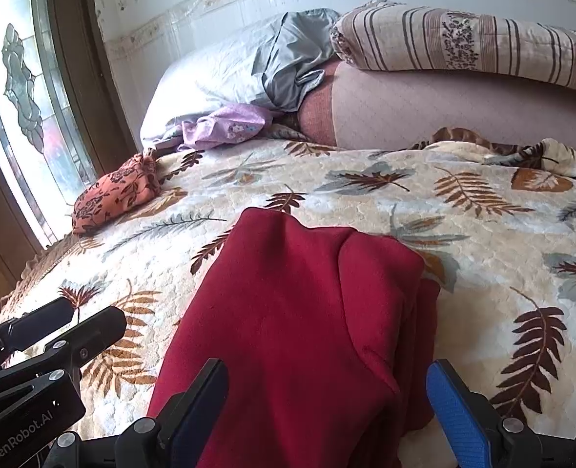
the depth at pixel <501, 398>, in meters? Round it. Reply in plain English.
From the viewpoint of this photo, pixel <501, 398> is 0.16 meters away.
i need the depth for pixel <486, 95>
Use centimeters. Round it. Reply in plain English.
The distance between the lens and pixel <486, 95> is 49 centimeters.
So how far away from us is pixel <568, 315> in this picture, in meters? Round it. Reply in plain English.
The z-distance from the camera to pixel <568, 315> is 0.19 meters.
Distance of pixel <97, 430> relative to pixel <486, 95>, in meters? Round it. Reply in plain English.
Pixel <486, 95> and pixel <97, 430> sit about 0.83 meters from each other.
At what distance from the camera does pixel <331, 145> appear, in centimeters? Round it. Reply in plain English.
Pixel <331, 145> is at a depth of 68 centimeters.
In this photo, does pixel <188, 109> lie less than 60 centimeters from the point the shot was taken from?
No.
